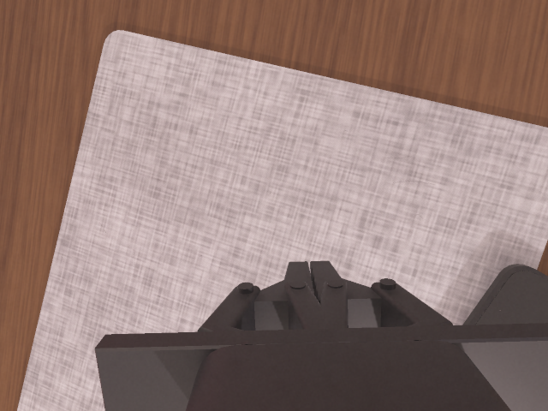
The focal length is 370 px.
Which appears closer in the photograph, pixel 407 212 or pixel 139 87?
pixel 407 212

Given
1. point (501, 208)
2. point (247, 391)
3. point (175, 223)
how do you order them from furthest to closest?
1. point (175, 223)
2. point (501, 208)
3. point (247, 391)

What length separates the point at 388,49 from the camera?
0.193m

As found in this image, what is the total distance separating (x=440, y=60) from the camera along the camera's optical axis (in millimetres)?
188

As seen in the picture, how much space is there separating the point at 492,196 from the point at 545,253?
3.7cm

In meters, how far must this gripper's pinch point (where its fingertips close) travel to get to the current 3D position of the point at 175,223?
0.111

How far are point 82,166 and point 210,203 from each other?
0.087 meters

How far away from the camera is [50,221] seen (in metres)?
0.239

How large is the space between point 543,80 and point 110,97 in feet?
0.767

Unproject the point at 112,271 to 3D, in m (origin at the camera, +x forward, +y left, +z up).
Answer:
(0.228, 0.099, -0.040)

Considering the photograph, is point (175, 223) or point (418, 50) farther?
point (175, 223)

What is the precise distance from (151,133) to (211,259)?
83mm

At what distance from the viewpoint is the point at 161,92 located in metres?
0.217

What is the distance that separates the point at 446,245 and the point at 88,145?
214 millimetres

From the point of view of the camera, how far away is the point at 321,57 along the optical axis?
20.0 cm

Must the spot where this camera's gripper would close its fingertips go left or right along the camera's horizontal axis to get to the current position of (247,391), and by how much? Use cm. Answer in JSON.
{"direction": "left", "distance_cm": 1.7}

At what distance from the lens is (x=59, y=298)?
0.236 meters

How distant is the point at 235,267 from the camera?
211 millimetres

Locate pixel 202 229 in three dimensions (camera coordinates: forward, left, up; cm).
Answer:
(21.4, 4.1, -1.4)

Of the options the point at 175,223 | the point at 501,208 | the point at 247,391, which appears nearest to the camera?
the point at 247,391

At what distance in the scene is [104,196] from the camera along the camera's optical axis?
22.7cm

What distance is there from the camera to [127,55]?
22.1 cm

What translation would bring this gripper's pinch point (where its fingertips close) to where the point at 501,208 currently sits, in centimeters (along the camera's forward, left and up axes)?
(4.9, -9.9, 2.4)

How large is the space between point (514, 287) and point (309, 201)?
0.105 metres

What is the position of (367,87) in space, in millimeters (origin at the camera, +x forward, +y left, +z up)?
(193, -49, 61)

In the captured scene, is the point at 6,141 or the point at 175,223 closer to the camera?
the point at 175,223
